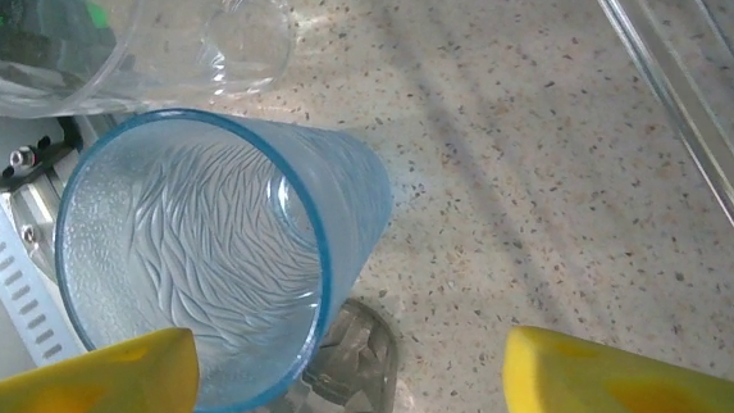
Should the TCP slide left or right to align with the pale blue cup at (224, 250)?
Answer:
left
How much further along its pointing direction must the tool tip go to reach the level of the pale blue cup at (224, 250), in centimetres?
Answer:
10.0
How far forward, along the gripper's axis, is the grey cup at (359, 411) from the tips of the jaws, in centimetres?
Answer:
5.1
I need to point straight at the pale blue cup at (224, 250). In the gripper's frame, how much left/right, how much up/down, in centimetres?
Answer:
4.9 to the left, then 4.9 down
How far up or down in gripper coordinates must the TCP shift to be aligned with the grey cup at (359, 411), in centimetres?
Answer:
8.2 down
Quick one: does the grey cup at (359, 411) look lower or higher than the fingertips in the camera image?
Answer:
lower
